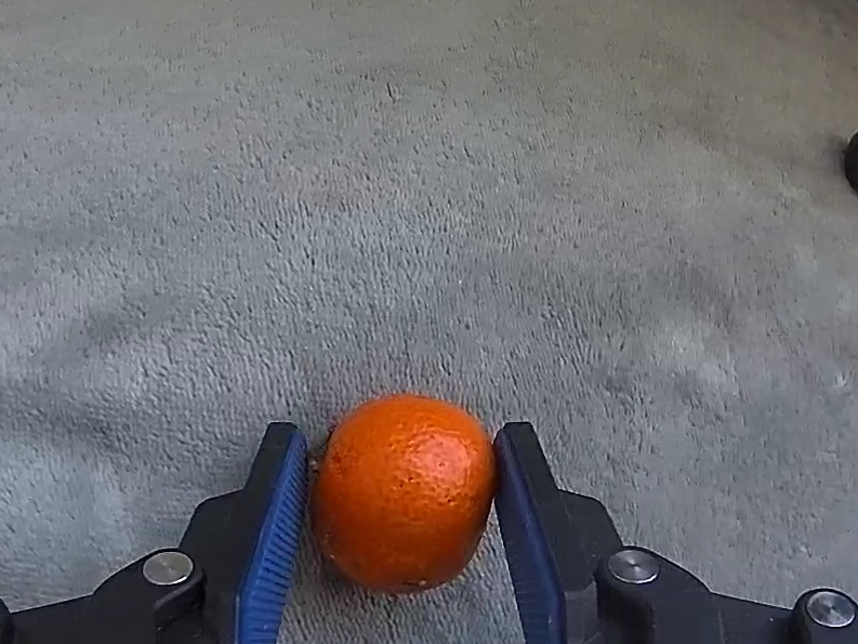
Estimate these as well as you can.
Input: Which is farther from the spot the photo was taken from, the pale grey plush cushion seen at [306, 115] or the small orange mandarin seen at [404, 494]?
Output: The pale grey plush cushion.
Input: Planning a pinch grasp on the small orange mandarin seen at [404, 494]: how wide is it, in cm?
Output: 3.1 centimetres.
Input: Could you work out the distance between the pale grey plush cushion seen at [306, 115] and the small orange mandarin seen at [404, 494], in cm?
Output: 9.2 centimetres.
